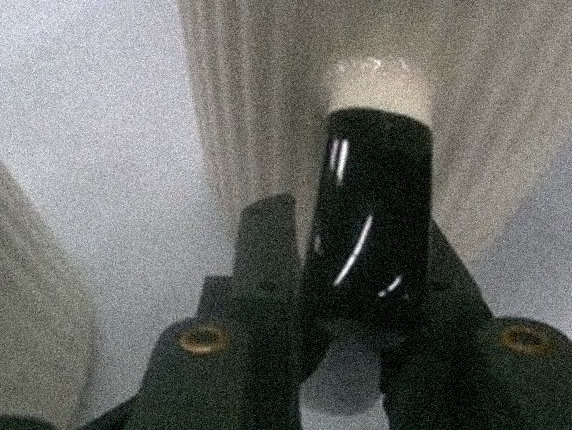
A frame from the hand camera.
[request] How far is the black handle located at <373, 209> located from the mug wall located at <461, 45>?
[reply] about 0.9 in
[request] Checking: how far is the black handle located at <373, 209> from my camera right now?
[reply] about 2.9 in
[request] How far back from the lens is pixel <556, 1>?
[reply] about 3.2 in
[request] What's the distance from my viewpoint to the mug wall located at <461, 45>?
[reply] about 2.9 in
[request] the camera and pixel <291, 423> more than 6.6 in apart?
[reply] no
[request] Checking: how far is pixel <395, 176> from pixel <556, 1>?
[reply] about 1.4 in
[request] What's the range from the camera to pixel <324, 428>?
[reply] about 5.5 in
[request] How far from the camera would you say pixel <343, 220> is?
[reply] about 2.9 in
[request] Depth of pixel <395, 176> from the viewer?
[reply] about 2.9 in
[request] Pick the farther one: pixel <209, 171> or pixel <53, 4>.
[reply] pixel <53, 4>
